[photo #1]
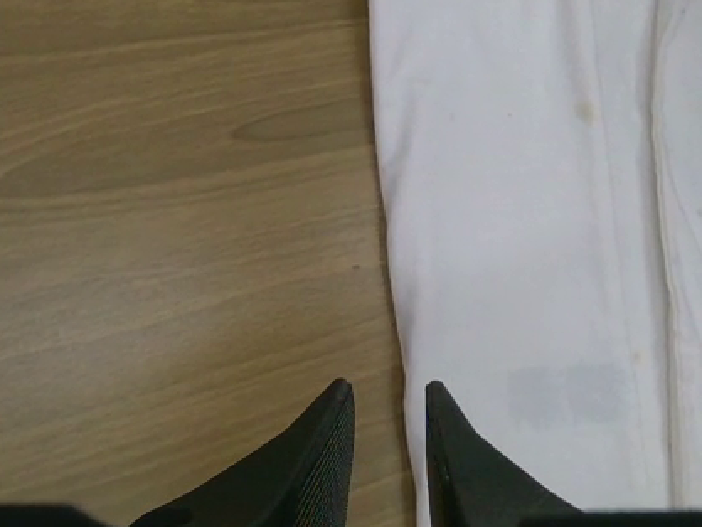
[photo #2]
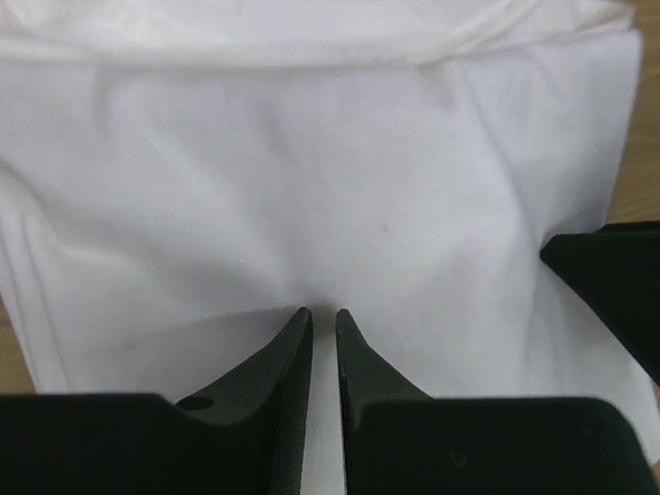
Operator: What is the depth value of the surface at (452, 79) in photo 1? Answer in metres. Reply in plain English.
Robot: The surface at (452, 79) in photo 1 sits 0.301 m from the camera.
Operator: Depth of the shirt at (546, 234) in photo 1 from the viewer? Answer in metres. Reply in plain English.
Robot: From the lens, the shirt at (546, 234) in photo 1 is about 0.304 m away.
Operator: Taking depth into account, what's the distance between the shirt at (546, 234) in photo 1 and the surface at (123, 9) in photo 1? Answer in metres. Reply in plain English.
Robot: The straight-line distance between the shirt at (546, 234) in photo 1 and the surface at (123, 9) in photo 1 is 0.206 m.
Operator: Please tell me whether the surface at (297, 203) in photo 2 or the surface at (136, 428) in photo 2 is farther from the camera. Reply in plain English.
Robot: Comparing how far the surface at (297, 203) in photo 2 and the surface at (136, 428) in photo 2 are from the camera, the farther is the surface at (297, 203) in photo 2.
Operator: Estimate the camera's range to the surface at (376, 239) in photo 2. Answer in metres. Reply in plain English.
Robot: The surface at (376, 239) in photo 2 sits 0.169 m from the camera.
